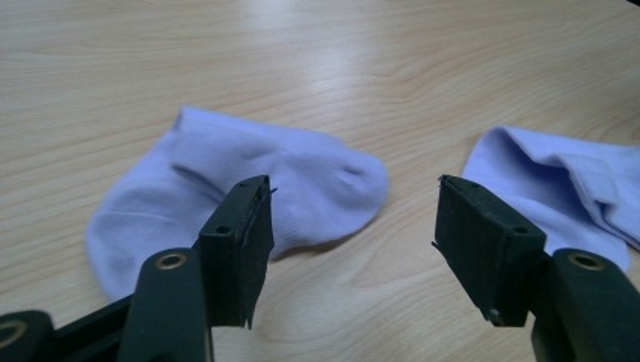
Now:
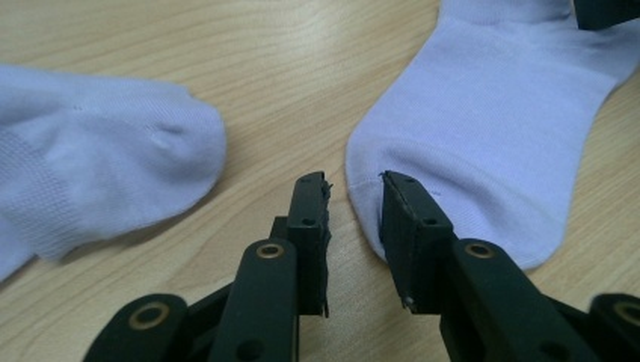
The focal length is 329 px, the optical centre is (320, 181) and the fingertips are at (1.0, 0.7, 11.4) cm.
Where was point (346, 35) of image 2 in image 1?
[444, 108]
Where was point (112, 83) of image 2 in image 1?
[300, 133]
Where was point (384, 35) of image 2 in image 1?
[474, 109]
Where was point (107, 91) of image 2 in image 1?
[300, 139]
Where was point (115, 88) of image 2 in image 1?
[304, 137]
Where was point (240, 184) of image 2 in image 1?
[390, 214]
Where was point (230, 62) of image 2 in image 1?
[362, 122]
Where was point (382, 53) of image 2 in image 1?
[474, 124]
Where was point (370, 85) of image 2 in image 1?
[469, 148]
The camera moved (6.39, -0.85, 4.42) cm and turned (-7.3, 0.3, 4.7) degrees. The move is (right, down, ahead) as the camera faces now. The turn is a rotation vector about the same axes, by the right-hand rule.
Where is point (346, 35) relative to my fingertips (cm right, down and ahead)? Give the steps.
In image 1: (444, 108)
Lens distortion: small
Without the rotation = (444, 108) rotated by (7.3, -0.3, -4.7) degrees = (439, 52)
Disparity in x = 439 − 346 = 93 px
Pixels from centre = 439 − 320 = 119 px
Depth = (focal length × move right − pixels from centre × move ahead) / disparity = (329 × 6.39 − 119 × 4.42) / 93 = (2102.31 − 525.98) / 93 = 1576.33 / 93 = 16.9 cm
Right of the camera = (x − centre x) × depth / focal length = (346 − 320) × 16.9 / 329 = 1.3 cm
Down from the camera = (y − centre y) × depth / focal length = (35 − 181) × 16.9 / 329 = -7.5 cm
Offset = (right, down, depth) − fingertips = (1.3, -7.5, 16.9) − (1.0, 0.7, 11.4) = (0.3, -8.2, 5.5) cm
Between the fingers? no
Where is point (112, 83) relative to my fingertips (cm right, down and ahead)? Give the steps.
In image 1: (300, 133)
Lens distortion: small
Without the rotation = (300, 133) rotated by (7.3, -0.3, -4.7) degrees = (292, 91)
Disparity in x = 292 − 112 = 180 px
Pixels from centre = 292 − 320 = -28 px
Depth = (focal length × move right − pixels from centre × move ahead) / disparity = (329 × 6.39 − (-28) × 4.42) / 180 = (2102.31 − (-123.76)) / 180 = 2226.07 / 180 = 12.4 cm
Right of the camera = (x − centre x) × depth / focal length = (112 − 320) × 12.4 / 329 = -7.8 cm
Down from the camera = (y − centre y) × depth / focal length = (83 − 181) × 12.4 / 329 = -3.7 cm
Offset = (right, down, depth) − fingertips = (-7.8, -3.7, 12.4) − (1.0, 0.7, 11.4) = (-8.8, -4.4, 1.0) cm
Between the fingers? no
